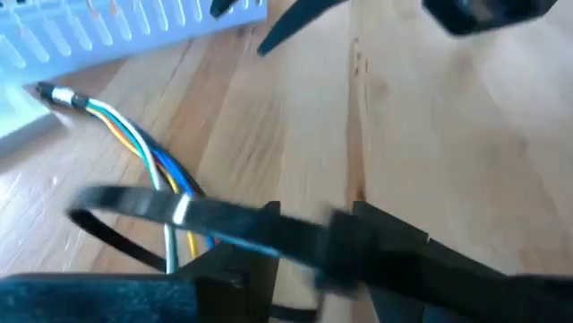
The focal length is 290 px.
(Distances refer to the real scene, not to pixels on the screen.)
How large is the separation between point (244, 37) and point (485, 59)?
0.195m

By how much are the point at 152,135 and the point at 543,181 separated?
21.5 cm

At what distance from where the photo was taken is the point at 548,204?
0.458 feet

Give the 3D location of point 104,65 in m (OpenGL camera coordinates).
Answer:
(-0.141, 0.075, -0.219)

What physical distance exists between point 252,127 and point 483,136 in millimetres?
137

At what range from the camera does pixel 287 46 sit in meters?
0.237

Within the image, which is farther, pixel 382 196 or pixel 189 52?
pixel 189 52

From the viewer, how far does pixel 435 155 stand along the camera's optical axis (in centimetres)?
16.0

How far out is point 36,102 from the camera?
17.8cm

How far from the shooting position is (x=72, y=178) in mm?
150

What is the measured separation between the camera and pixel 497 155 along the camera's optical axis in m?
0.160

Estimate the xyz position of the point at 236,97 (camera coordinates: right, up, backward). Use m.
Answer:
(-0.035, 0.045, -0.194)

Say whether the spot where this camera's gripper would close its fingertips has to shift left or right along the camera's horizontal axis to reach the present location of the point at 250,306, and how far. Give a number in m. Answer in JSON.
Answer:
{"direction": "left", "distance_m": 0.018}

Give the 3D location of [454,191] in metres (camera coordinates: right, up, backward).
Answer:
(0.083, -0.014, -0.144)

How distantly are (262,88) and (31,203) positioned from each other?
0.467ft

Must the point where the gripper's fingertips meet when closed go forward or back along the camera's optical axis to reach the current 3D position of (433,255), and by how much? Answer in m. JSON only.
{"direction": "back", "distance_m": 0.045}

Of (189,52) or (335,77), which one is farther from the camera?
(189,52)

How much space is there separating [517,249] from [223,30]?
256 millimetres

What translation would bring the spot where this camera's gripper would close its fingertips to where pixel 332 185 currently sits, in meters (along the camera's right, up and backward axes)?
(0.012, 0.008, -0.037)

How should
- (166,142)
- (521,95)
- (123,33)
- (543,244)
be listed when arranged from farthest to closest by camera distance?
(123,33), (521,95), (166,142), (543,244)

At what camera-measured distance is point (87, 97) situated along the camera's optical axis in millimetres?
181

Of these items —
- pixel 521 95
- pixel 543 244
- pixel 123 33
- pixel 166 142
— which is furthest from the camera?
pixel 123 33

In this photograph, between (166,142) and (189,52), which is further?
(189,52)

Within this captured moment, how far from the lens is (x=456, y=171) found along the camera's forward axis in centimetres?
15.2

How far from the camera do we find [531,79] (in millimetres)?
207

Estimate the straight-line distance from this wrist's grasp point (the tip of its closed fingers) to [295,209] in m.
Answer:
0.029

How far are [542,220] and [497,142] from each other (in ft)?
0.167
